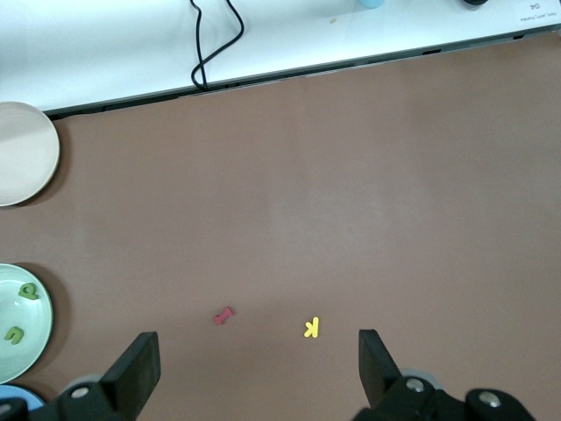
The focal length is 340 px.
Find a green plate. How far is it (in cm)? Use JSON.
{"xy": [26, 307], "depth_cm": 58.9}
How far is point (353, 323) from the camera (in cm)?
57.1
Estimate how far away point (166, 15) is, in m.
0.67
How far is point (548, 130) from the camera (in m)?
0.61
